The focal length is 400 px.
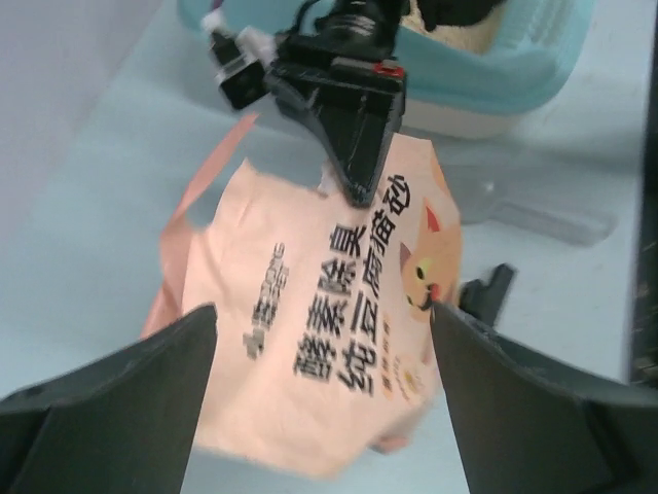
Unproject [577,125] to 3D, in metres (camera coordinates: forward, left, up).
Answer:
(0.492, -0.303, 0.155)

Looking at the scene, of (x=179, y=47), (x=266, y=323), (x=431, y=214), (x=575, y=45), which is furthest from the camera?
(x=179, y=47)

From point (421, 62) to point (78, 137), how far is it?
0.445 m

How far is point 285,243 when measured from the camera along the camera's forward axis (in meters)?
0.268

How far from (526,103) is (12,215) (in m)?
0.589

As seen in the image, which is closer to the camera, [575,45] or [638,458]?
[638,458]

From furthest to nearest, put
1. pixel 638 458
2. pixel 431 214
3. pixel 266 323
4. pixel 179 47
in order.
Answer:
pixel 179 47
pixel 431 214
pixel 266 323
pixel 638 458

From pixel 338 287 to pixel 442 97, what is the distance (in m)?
0.257

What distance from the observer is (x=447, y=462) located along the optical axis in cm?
37.6

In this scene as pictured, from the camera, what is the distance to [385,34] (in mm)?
290

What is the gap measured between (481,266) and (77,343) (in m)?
0.454

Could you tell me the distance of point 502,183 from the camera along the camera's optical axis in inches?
18.55

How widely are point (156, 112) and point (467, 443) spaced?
0.573 m

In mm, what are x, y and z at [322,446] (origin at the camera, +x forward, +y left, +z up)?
(228, 6, -111)

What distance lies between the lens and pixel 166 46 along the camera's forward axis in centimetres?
58.8

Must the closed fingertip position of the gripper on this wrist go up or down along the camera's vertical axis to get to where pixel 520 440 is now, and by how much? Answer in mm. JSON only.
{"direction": "down", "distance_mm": 18}

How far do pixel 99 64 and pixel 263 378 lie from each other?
513mm

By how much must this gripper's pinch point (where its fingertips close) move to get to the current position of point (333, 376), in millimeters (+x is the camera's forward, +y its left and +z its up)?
(95, -3, -59)

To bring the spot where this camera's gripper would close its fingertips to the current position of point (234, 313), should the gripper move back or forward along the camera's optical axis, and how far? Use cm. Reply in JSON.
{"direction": "forward", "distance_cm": 9.5}

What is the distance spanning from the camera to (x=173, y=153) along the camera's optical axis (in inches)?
20.47

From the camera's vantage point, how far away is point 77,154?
0.529 metres

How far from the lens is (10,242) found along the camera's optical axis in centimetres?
48.0

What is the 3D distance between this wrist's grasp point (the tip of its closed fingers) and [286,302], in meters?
0.109

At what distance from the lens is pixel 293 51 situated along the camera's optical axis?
286 millimetres

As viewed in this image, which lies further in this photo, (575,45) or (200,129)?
(200,129)

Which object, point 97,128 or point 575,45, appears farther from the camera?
point 97,128

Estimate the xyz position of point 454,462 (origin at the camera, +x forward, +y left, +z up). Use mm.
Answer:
(376, -115, -200)
